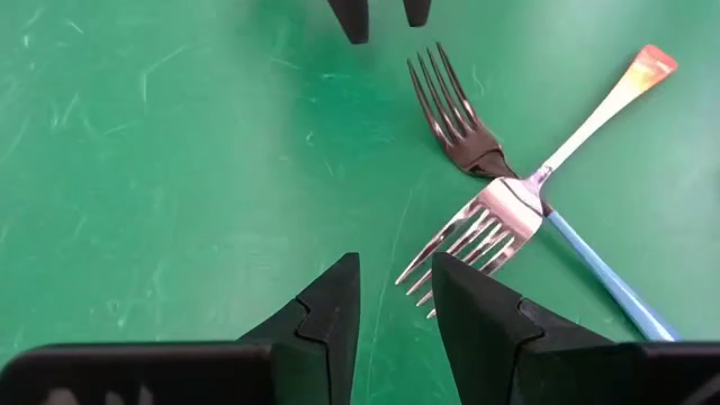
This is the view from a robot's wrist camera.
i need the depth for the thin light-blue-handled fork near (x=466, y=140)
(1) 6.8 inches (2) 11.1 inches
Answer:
1
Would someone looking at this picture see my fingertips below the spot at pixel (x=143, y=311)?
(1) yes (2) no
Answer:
2
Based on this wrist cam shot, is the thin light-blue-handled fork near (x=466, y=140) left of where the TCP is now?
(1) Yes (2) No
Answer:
2
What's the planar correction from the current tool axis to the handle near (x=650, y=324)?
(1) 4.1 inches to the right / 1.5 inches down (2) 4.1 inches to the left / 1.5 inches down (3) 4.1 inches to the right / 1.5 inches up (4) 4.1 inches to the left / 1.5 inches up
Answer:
1
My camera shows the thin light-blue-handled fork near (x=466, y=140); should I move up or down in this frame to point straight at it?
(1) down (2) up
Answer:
2
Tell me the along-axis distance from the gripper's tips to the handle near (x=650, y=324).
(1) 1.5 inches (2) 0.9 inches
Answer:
2
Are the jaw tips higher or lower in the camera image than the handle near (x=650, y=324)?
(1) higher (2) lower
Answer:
1
